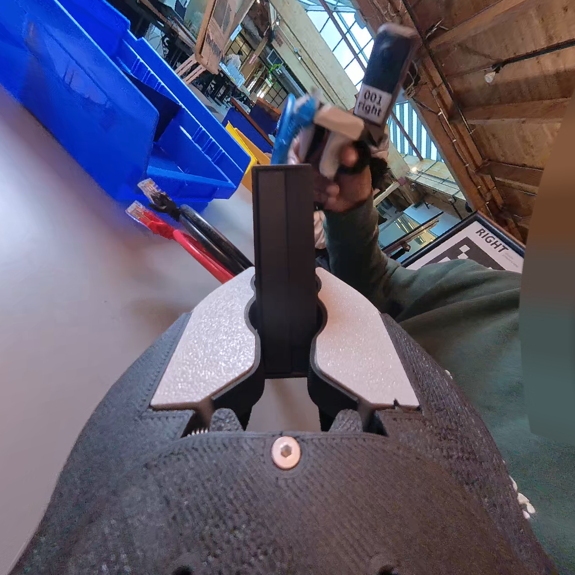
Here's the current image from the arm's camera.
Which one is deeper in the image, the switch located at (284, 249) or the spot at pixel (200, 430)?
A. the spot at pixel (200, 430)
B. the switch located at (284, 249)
B. the switch located at (284, 249)
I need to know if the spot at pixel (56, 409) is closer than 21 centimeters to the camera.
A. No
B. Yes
B. Yes
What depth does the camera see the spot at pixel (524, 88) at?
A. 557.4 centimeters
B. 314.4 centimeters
B. 314.4 centimeters
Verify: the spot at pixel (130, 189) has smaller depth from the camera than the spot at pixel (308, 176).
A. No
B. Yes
A. No
